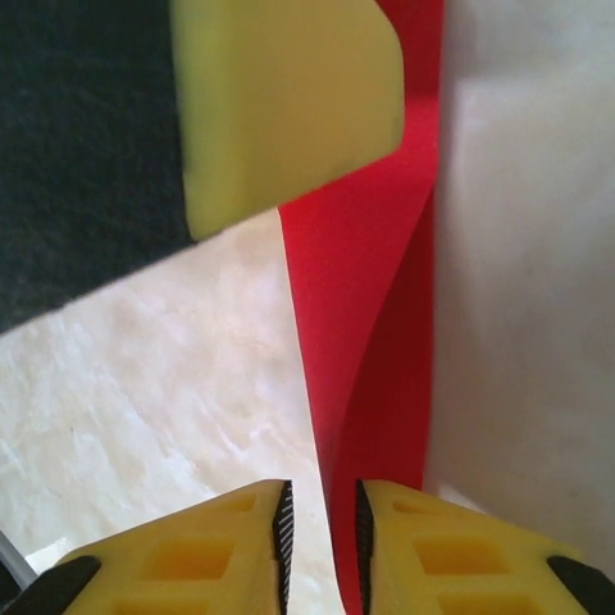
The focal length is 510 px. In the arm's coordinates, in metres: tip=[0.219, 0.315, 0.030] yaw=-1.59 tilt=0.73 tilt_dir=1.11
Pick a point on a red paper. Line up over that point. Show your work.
Red paper: pixel (360, 233)
Where the gripper would land: (374, 470)
Offset right in the picture ≈ -0.004 m
Offset up in the picture ≈ 0.049 m
Picture right, in the arm's axes = (cos(yaw), sin(yaw)) = (cos(-1.59), sin(-1.59)) = (-0.019, -1.000)
Picture up, in the arm's axes = (-sin(yaw), cos(yaw)) = (1.000, -0.019)
Move = offset right · picture right + offset up · picture up = -0.004 · (-0.019, -1.000) + 0.049 · (1.000, -0.019) = (0.049, 0.003) m
Goal = tip + move = (0.219, 0.315) + (0.049, 0.003) = (0.268, 0.318) m
Distance to move = √(0.049² + 0.003²) = 0.049 m
Lined up before moving (within 0.02 m)? 0.049 ≥ 0.02, so no
